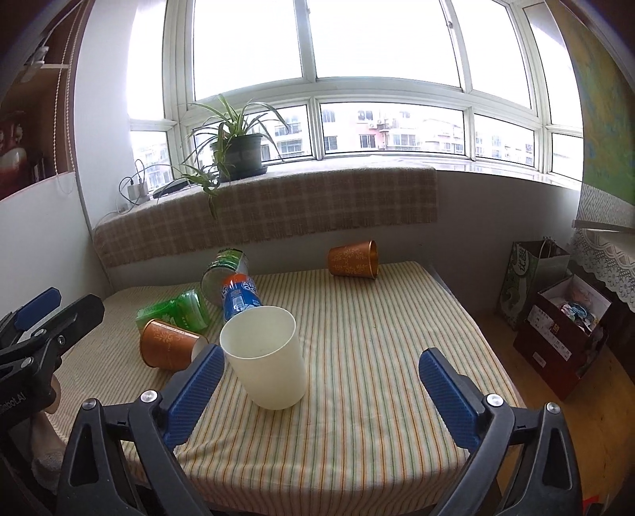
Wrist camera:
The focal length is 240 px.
### Depth-wise, how much farther is the surface at (111, 285) than the surface at (507, 189)?
9.6 centimetres.

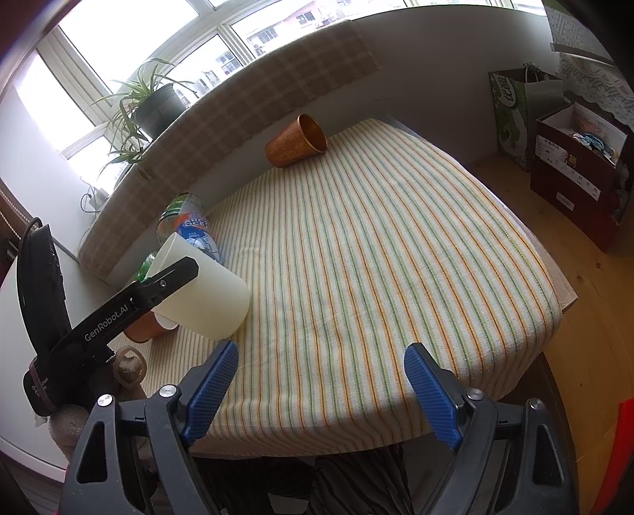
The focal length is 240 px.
### Depth-wise, how much farther is the surface at (222, 300) than the surface at (416, 367)?
11.1 centimetres.

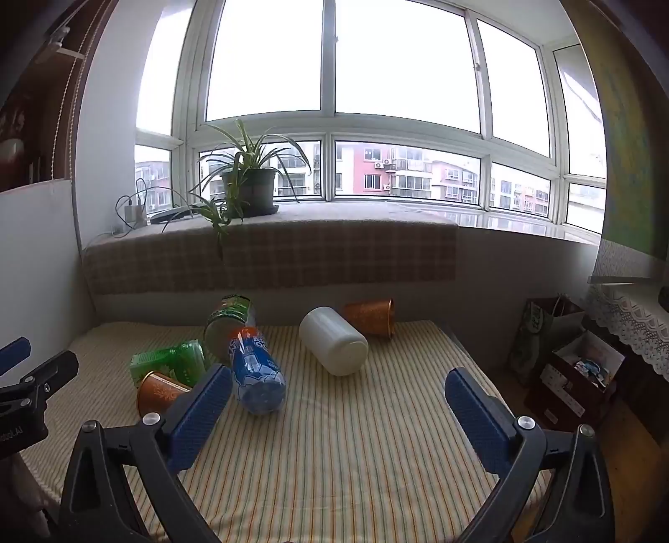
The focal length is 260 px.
### Depth-wise, how much farther is the surface at (485, 155) than the surface at (328, 285)?
62.3 centimetres.

